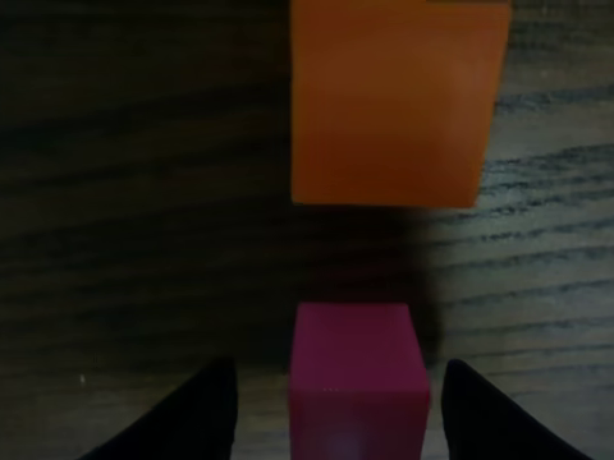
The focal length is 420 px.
So how far away from us is the magenta cube at (360,371) in this picture?
Options: 35 mm | 76 mm | 16 mm | 164 mm
76 mm
Need depth of the surface at (297,258) from the camera.
Options: 202 mm | 42 mm | 93 mm | 19 mm
93 mm
how far is it the magenta cube at (360,371) to the surface at (297,258)
Options: 47 mm | 28 mm
28 mm
Give the 3D distance separating the surface at (72,110) and the surface at (340,308).
Options: 67 mm | 15 mm | 41 mm | 25 mm
67 mm
What's the camera's distance to the surface at (17,76)?
Options: 79 mm | 33 mm | 121 mm | 51 mm
79 mm
How far is the surface at (193,164) away from the surface at (539,47)?
Options: 34 mm | 68 mm
68 mm
Is the surface at (59,224) out past 40 mm from the camera?
Options: No | Yes
Yes
